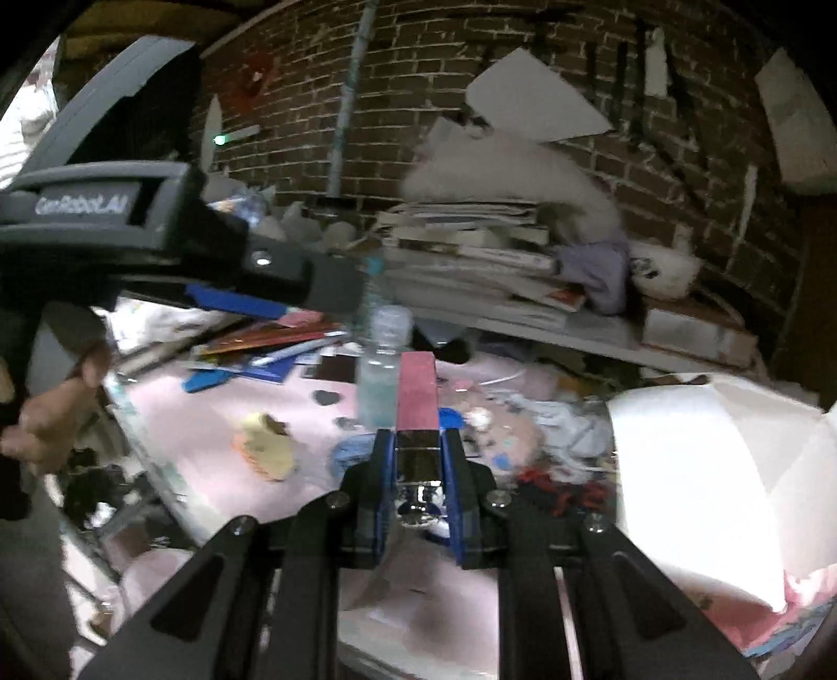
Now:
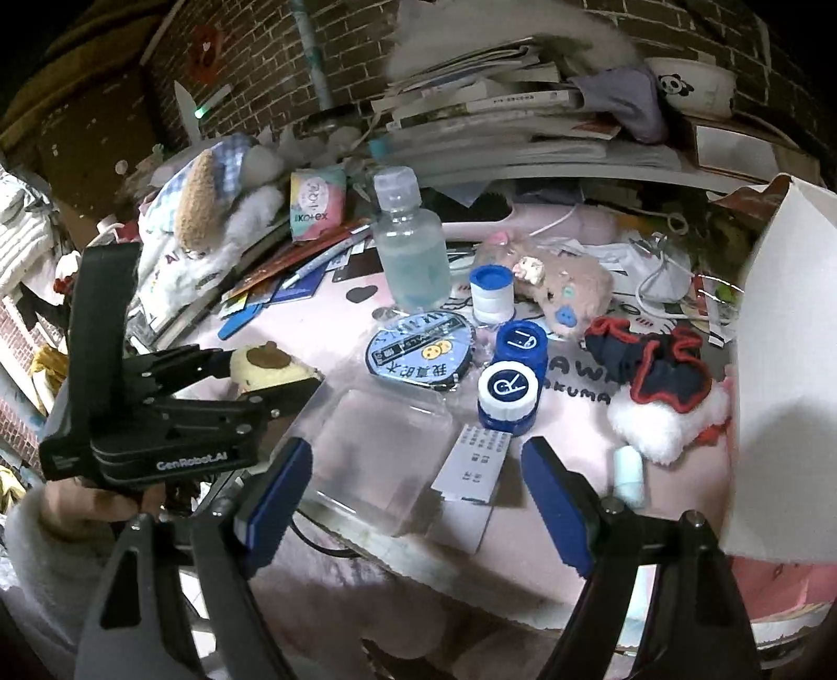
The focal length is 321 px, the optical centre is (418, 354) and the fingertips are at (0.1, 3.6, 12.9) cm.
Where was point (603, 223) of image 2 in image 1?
[547, 382]
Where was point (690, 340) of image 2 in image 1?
[598, 492]
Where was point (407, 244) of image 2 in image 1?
[384, 374]
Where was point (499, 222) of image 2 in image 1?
[460, 366]
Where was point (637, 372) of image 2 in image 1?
[550, 514]
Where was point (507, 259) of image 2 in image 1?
[461, 405]
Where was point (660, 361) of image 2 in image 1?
[571, 506]
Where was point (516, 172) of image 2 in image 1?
[486, 325]
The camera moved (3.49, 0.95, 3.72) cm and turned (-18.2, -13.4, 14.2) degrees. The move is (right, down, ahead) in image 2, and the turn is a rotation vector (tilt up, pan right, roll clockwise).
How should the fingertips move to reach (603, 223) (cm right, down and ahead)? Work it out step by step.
Same point in image 1: (547, 382)
Lens distortion: too large to triangulate
Depth ≈ 24.4 cm
Right of the camera ≈ 17.3 cm
Down from the camera ≈ -12.2 cm
From the fingertips = (right, down, depth) - fingertips = (17.3, -12.2, 24.4) - (0.1, 3.6, 12.9) = (17.2, -15.8, 11.5) cm
Is that point where the fingertips would close? no
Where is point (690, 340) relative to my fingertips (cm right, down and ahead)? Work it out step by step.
Same point in image 1: (598, 492)
Lens distortion: too large to triangulate
Depth ≈ 11.5 cm
Right of the camera ≈ 13.4 cm
Down from the camera ≈ -0.7 cm
From the fingertips = (right, down, depth) - fingertips = (13.4, -0.7, 11.5) - (0.1, 3.6, 12.9) = (13.3, -4.3, -1.4) cm
Is that point where the fingertips would close? no
